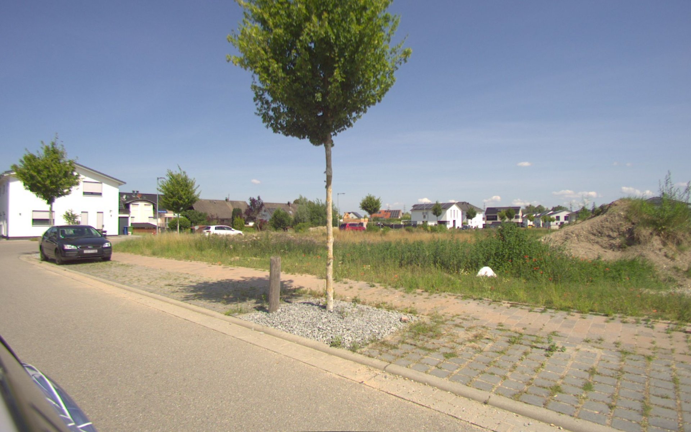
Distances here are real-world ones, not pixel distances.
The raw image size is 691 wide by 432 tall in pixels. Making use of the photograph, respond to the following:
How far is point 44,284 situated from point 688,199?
56.2 ft

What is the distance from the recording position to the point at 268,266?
1171cm

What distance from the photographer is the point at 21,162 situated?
17.3m

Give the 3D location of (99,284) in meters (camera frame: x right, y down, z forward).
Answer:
(-6.26, 1.75, 9.35)

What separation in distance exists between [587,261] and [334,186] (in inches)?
256

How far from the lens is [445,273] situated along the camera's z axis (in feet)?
29.3

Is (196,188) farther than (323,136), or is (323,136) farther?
(196,188)

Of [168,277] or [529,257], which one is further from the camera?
[168,277]

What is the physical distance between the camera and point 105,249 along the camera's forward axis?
46.2ft

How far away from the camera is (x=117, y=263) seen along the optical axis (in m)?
14.1

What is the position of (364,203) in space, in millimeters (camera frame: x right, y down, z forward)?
(3633, -1565, 53875)

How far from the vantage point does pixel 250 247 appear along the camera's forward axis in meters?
15.7

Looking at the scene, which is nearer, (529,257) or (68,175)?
(529,257)

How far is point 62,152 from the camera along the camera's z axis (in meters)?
19.1

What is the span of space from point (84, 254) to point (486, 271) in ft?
46.6

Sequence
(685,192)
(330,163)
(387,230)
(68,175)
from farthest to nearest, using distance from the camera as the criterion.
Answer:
1. (387,230)
2. (68,175)
3. (685,192)
4. (330,163)

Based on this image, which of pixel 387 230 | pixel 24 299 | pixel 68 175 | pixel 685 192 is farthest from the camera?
pixel 387 230

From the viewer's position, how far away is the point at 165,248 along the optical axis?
17.4 metres

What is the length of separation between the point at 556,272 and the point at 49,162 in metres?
21.7

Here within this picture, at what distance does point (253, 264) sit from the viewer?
12260 millimetres

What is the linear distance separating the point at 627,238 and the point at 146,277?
13.0 metres

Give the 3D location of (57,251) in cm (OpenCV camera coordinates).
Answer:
(-1083, 138, 1373)

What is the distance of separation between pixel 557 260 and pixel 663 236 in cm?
314
